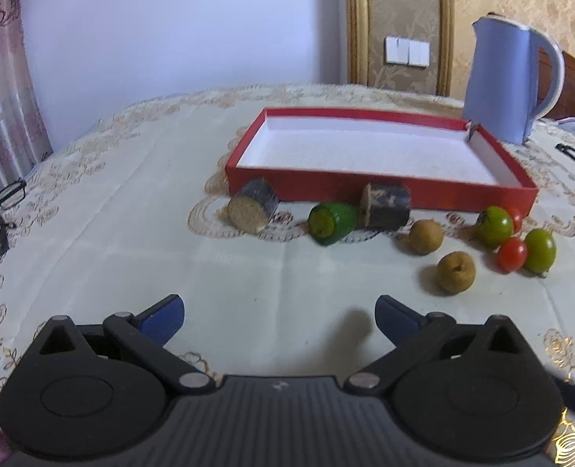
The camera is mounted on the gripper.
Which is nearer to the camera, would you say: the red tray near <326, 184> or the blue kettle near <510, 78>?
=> the red tray
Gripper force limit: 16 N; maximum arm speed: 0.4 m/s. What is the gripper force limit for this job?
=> The gripper force limit is 16 N.
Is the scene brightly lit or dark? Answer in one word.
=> Bright
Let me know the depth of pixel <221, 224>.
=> approximately 23.7 cm
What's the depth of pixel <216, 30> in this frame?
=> approximately 76.8 cm
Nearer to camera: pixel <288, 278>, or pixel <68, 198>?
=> pixel <288, 278>
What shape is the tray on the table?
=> The tray is rectangular.
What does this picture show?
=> A gripper with black and blue fingers faces a table with a patterned cloth, holding a red and white tray, a blue pitcher and several small round and cylindrical items.
